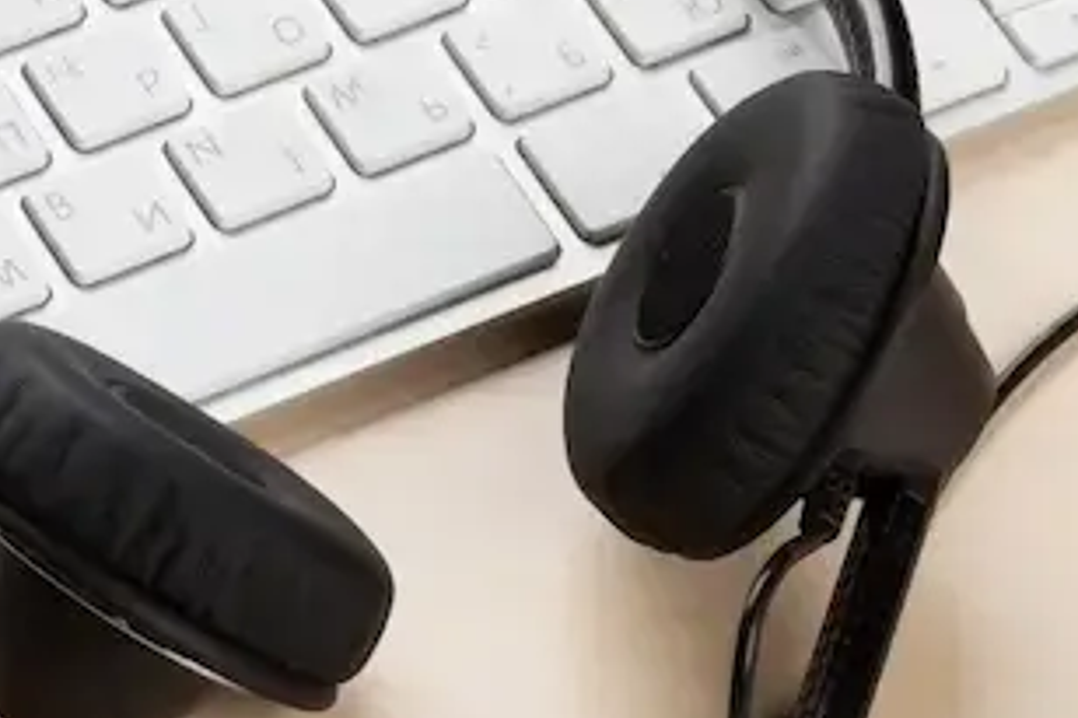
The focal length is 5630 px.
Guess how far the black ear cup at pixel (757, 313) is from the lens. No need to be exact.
62 cm
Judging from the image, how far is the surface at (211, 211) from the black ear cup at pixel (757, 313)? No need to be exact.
9 cm
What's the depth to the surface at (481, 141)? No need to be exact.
69 cm
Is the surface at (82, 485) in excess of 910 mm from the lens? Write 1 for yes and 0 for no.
0
